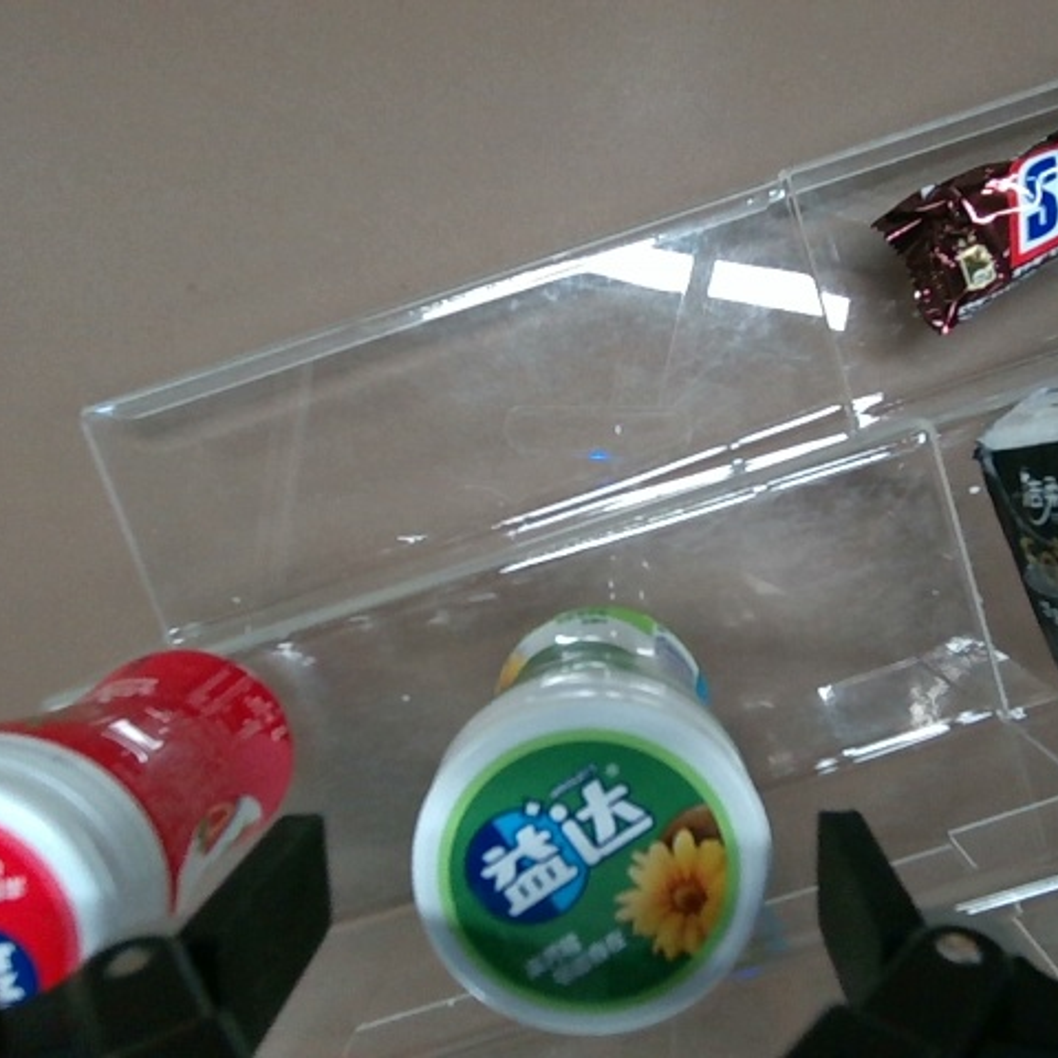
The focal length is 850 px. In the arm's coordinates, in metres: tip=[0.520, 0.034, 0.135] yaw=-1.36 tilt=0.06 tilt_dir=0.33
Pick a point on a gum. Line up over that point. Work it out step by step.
Gum: at (591, 876)
Going straight down, the gripper lands at: (580, 821)
Error right in the image ≈ 0.005 m
Error up in the image ≈ 0.002 m
Image right, in the arm's axes = (cos(yaw), sin(yaw)) = (cos(-1.36), sin(-1.36)) = (0.209, -0.978)
Image up, in the arm's axes = (-sin(yaw), cos(yaw)) = (0.978, 0.209)
Move = error right × image right + error up × image up = 0.005 × (0.209, -0.978) + 0.002 × (0.978, 0.209) = (0.003, -0.004) m
Target = tip + move = (0.520, 0.034) + (0.003, -0.004) = (0.523, 0.030) m
Length of the move = √(0.003² + (-0.004)²) = 0.005 m
Lined up to begin with (within 0.02 m)? 0.005 < 0.02, so yes
